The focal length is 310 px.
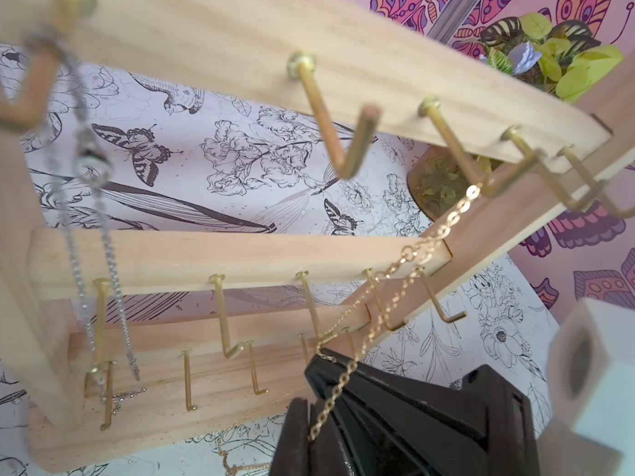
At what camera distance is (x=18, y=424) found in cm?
19.6

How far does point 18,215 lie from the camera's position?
0.096 meters

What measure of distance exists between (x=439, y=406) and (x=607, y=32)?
24.48 inches

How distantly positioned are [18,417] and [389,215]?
0.455 meters

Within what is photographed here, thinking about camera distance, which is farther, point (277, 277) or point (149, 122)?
point (149, 122)

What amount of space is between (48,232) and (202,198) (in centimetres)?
25.0

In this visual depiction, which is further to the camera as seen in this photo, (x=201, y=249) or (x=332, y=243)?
(x=332, y=243)

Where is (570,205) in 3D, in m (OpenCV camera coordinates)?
(0.097, -0.012, 0.121)

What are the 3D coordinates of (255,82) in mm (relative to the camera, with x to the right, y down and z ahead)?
(-14, -33, 70)

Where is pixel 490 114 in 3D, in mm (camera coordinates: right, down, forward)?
(56, -37, 102)

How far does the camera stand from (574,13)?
50.6cm

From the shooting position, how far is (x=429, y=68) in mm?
83

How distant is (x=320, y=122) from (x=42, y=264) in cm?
10.8

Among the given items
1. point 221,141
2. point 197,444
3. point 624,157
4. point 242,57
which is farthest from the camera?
point 221,141

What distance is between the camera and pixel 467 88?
0.092m

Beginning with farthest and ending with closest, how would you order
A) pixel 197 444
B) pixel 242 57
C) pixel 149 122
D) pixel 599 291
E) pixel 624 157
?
pixel 599 291 > pixel 149 122 > pixel 197 444 > pixel 624 157 > pixel 242 57

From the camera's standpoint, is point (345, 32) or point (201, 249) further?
point (201, 249)

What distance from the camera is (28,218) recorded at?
10.3 centimetres

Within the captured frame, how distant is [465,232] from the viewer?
7.36 inches

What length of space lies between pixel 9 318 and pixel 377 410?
0.484 feet

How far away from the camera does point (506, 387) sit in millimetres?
165

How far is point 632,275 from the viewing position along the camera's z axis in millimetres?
489

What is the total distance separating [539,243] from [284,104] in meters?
0.663
